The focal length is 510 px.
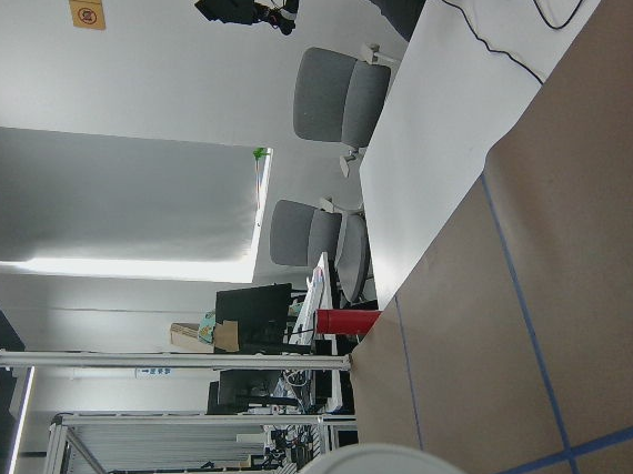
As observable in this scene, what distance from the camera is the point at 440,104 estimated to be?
117.9cm

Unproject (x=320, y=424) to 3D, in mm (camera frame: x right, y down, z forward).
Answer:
(14, 696, 1894)

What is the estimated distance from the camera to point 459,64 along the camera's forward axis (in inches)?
43.17

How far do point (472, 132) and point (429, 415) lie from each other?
0.548 metres

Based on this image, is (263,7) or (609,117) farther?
(263,7)

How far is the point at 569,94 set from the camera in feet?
1.949

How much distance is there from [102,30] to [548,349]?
2.708 metres

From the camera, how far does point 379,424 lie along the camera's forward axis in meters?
1.165

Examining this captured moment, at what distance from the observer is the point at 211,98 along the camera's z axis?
3.032m

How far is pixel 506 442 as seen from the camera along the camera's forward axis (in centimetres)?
67.8

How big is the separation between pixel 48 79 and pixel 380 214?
7.416 feet

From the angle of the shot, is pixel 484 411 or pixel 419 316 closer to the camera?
pixel 484 411

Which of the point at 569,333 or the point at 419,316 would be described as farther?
the point at 419,316

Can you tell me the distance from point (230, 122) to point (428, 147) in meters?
2.175

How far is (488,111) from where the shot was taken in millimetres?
975

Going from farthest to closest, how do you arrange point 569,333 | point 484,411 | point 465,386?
point 465,386, point 484,411, point 569,333

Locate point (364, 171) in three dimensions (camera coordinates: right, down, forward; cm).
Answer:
(16.2, -22.0, 173.3)

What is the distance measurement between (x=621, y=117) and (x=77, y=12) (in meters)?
2.695

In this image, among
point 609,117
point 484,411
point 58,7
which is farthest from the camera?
point 58,7

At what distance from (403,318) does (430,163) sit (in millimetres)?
386

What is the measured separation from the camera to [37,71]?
9.117 ft

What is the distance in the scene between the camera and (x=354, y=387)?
136.4 cm

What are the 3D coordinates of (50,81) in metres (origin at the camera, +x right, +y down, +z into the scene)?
(-1.480, -0.866, 2.837)
